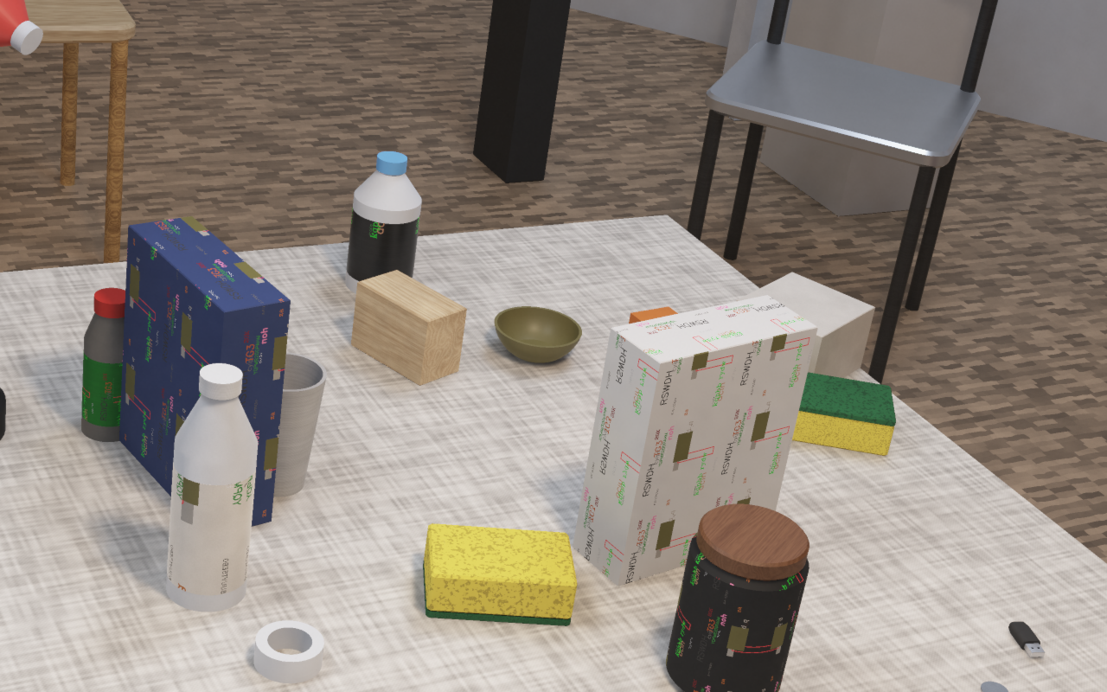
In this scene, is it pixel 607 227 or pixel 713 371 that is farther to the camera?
pixel 607 227

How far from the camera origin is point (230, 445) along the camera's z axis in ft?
4.363

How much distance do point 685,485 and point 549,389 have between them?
0.311 m

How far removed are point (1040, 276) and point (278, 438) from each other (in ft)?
9.095

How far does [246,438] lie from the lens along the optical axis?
1340 millimetres

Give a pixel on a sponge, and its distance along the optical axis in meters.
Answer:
[846, 414], 1.727 meters

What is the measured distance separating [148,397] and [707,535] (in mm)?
482

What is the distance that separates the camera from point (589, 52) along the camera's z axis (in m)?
4.876

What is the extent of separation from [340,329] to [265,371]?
1.270ft

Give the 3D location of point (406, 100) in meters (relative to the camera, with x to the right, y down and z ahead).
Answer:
(-0.343, -0.571, 4.364)

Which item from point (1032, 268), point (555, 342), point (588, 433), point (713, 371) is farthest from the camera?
point (1032, 268)

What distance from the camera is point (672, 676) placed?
138.3cm

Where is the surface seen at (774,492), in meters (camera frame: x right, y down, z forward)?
(0.184, 0.122, 1.560)

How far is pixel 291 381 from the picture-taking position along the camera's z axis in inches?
60.80

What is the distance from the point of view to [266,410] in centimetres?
144.7

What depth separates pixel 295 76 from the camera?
14.445 feet

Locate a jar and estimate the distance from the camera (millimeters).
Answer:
(739,601), 1322 millimeters

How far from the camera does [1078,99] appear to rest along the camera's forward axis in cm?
481.0

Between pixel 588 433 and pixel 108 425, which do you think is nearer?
pixel 108 425
